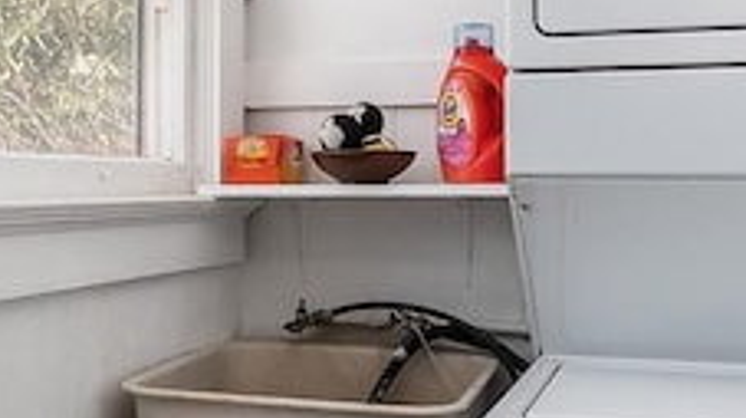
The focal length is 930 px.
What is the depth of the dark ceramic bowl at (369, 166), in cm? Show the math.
Opposite edges: (312, 160), (416, 158)
Real size ≈ 21.9 cm
Size in the image = √((416 − 312)² + (160 − 158)²) = 104 px
Depth = focal length × real size ÷ size in the image = 930 × 21.9 ÷ 104 = 195.8 cm
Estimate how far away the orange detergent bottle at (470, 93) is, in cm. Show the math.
Opposite edges: (471, 21), (470, 184)
Real size ≈ 32.7 cm
Size in the image = √((471 − 470)² + (184 − 21)²) = 163 px
Depth = focal length × real size ÷ size in the image = 930 × 32.7 ÷ 163 = 186.6 cm
